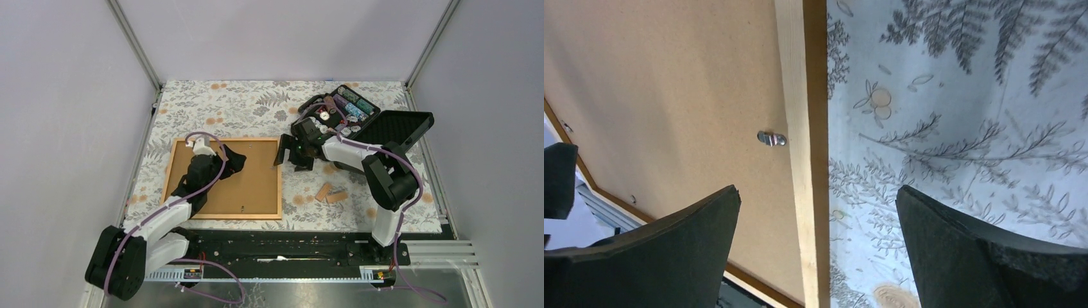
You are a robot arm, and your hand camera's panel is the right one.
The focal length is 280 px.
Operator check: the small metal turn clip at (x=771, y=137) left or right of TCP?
left

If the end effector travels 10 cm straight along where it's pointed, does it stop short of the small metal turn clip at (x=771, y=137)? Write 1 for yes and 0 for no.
0

